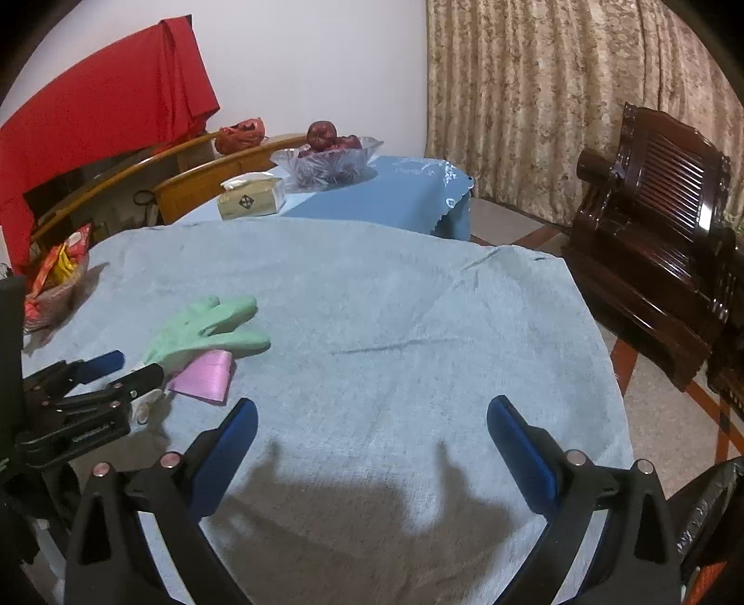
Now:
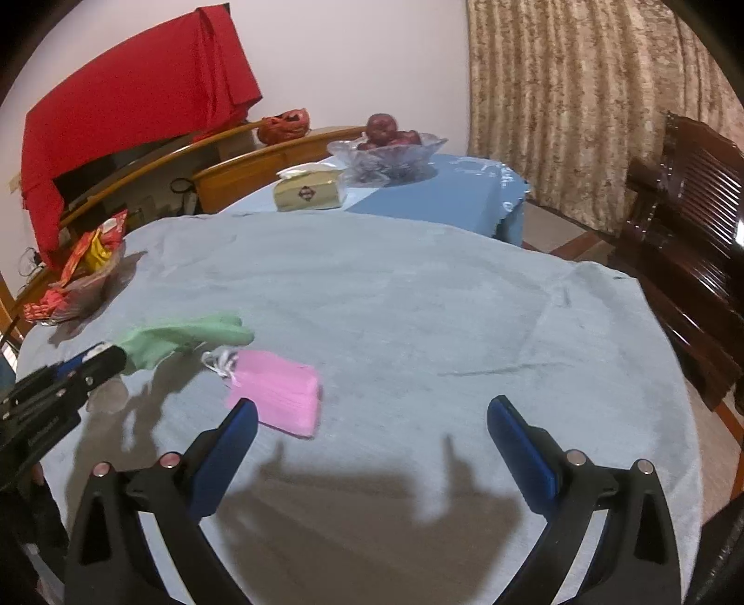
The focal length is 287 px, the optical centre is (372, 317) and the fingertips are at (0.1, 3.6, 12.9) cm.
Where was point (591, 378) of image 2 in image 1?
[490, 353]
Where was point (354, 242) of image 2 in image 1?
[282, 244]
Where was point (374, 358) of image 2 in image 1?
[295, 348]
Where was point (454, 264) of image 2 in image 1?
[368, 257]
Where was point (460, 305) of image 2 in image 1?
[366, 294]
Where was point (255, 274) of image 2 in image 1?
[197, 278]
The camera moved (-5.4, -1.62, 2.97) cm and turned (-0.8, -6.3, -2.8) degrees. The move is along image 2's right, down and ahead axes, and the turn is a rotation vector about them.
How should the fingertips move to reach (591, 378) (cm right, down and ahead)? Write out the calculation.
In image 1: (490, 353)
Lens distortion: too large to triangulate
Depth by eye ~ 16.7 cm
Right of the camera ~ 16.7 cm
Down from the camera ~ 4.7 cm
Offset = (right, down, depth) - fingertips = (16.7, 4.7, 16.7) - (0.1, 3.6, 12.9) = (16.6, 1.1, 3.8) cm
Would the fingertips close on that exact spot? no
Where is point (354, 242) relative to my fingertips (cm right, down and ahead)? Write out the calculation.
In image 1: (282, 244)
Lens distortion: too large to triangulate
Depth by eye ~ 35.0 cm
Right of the camera ~ -2.2 cm
Down from the camera ~ -9.4 cm
Offset = (right, down, depth) - fingertips = (-2.2, -9.4, 35.0) - (0.1, 3.6, 12.9) = (-2.3, -13.0, 22.1) cm
Would the fingertips close on that exact spot? no
